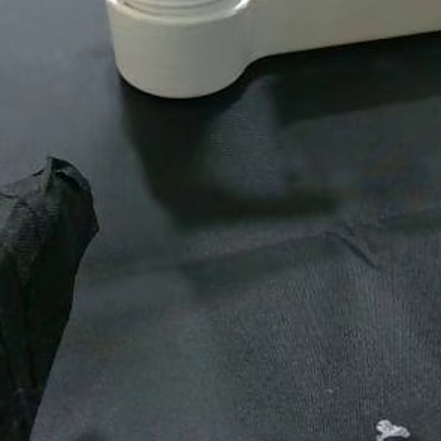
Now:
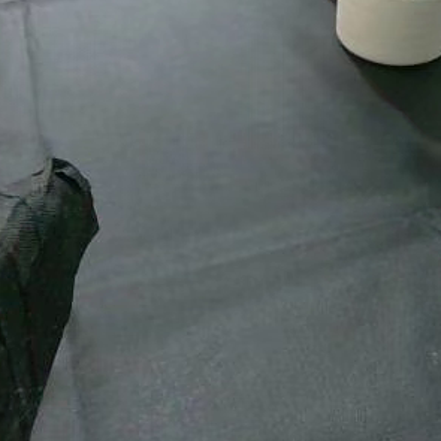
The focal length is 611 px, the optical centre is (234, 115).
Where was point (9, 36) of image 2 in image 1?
out of view
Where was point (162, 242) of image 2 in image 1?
hidden
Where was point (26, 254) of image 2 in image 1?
on the gripper
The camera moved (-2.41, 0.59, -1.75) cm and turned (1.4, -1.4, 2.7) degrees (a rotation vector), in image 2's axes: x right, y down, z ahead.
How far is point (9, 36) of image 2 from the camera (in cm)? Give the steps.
In image 1: out of view, so can't triangulate
Estimated depth ≈ 30.0 cm
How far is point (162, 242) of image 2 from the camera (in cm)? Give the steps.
In image 1: hidden, so can't triangulate
Estimated depth ≈ 19.8 cm
